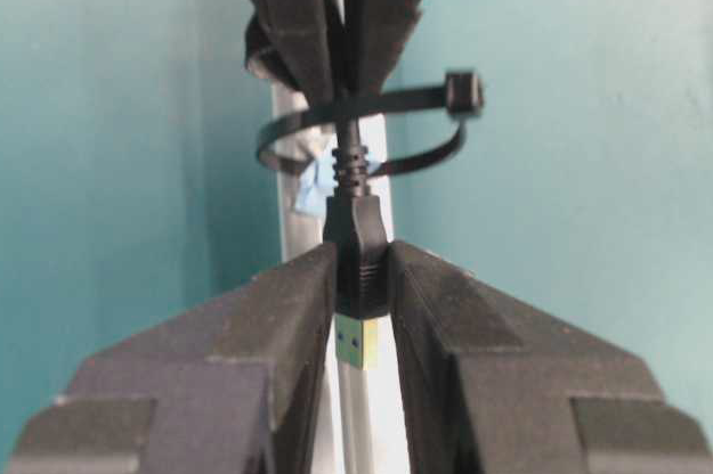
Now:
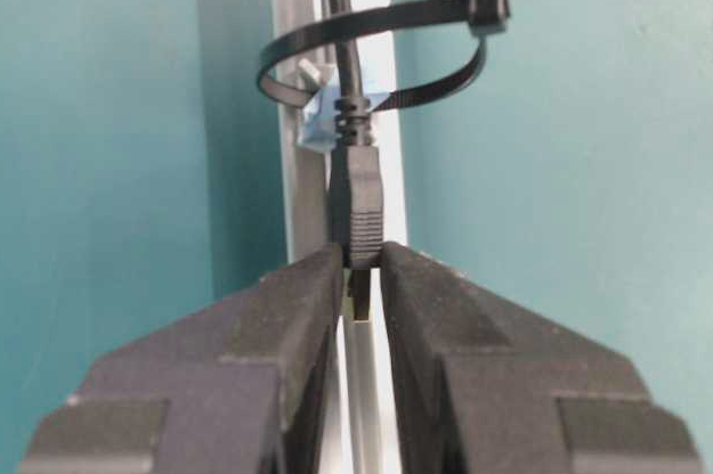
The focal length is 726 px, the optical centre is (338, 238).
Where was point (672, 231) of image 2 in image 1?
[651, 291]
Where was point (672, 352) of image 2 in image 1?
hidden
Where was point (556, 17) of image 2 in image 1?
[538, 90]
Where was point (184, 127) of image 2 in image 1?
[189, 189]
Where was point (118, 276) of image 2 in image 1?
[123, 330]
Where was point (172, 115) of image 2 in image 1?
[178, 178]
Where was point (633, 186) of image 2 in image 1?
[613, 248]
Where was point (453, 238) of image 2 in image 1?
hidden
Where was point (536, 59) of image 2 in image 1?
[520, 129]
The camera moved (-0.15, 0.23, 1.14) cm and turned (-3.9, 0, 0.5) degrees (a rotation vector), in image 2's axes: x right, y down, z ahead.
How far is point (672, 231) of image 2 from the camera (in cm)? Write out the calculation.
Match in image 1: (651, 291)
Lens distortion: small
With the camera's turn undone = (651, 291) rotated by (3.9, 0, -0.5) degrees = (650, 239)
Disparity in x = 650 − 672 = -22 px
Pixels from centre = 650 − 338 = 312 px
Depth = (focal length × move right − pixels from centre × move ahead) / disparity = (726 × (-0.15) − 312 × 1.14) / (-22) = (-108.9 − 355.68) / (-22) = -464.58 / (-22) = 21.1 cm
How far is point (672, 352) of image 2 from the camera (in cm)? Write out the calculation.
Match in image 1: hidden, so can't triangulate
Depth by eye ≈ 20.9 cm
